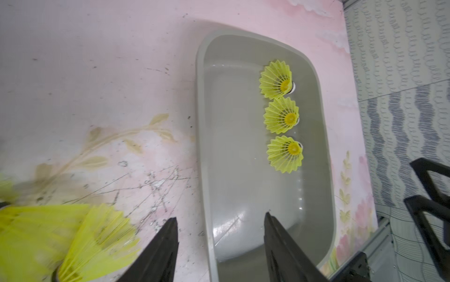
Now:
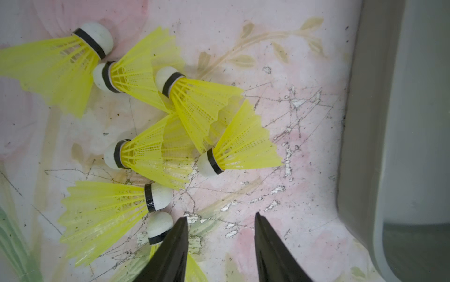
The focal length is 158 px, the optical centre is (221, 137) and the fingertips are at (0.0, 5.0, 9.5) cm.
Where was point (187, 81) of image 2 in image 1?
[12, 210]
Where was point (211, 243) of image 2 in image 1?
out of view
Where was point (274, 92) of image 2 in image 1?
[134, 181]
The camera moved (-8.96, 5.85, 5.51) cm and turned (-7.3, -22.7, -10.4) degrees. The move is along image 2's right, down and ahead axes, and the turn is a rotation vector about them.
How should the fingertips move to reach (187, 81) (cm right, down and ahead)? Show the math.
Match in image 1: (12, 210)
Lens distortion: small, but non-square pixels can throw off triangulation
Depth ≈ 14.4 cm
Right of the camera ≈ -3.1 cm
Down from the camera ≈ -4.7 cm
Offset = (right, down, depth) - fingertips = (-3.1, -4.7, 14.4) - (0.0, 5.0, 9.5) = (-3.1, -9.7, 4.9) cm
Between the fingers? no
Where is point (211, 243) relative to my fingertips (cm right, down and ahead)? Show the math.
Match in image 1: out of view, so can't triangulate
Depth ≈ 18.4 cm
Right of the camera ≈ -1.2 cm
Down from the camera ≈ 11.6 cm
Offset = (right, down, depth) - fingertips = (-1.2, 11.6, 18.4) - (0.0, 5.0, 9.5) = (-1.2, 6.6, 8.9) cm
Between the fingers? no
